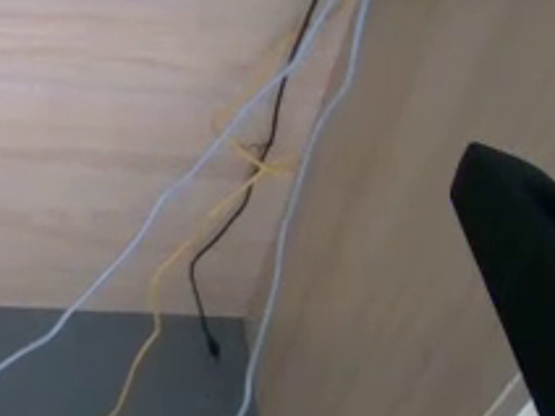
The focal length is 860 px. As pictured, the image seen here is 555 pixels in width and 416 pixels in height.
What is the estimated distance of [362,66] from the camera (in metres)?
0.886

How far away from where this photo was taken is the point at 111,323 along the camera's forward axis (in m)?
1.198

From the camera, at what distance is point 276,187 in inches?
41.98

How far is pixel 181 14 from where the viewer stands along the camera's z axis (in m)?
0.892

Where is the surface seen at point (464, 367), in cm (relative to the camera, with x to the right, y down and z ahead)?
(13.1, 11.8, 69.7)

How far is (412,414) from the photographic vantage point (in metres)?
0.765

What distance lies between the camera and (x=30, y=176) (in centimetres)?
102.0

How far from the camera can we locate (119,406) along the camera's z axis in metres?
1.125

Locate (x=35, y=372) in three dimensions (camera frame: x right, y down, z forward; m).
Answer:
(-0.317, 0.220, 1.126)

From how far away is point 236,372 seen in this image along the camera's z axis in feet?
3.931

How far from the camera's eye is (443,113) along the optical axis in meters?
0.738

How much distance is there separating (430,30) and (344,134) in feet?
0.610

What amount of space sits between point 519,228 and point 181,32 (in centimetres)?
81.8

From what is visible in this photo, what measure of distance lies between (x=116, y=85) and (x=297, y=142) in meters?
0.215

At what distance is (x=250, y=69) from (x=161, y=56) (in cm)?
9.6

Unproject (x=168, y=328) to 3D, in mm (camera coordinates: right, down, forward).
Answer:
(-150, 168, 1213)

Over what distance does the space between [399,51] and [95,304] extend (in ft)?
1.917
